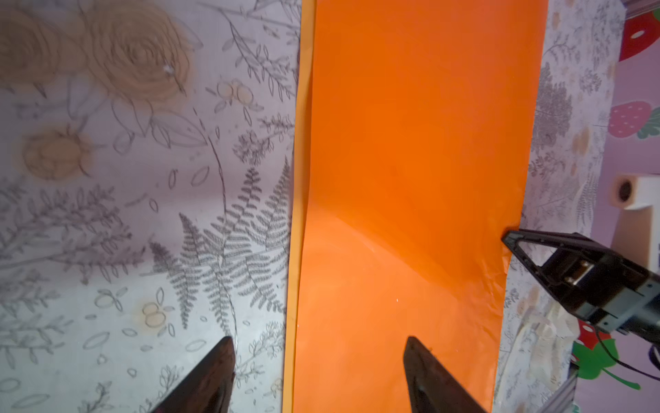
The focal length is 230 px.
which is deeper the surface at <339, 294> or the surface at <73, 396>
The surface at <339, 294>.

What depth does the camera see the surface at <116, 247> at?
0.111 m.

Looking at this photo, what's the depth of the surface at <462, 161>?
0.229 m.

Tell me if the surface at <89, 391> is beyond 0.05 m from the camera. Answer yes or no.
Yes.

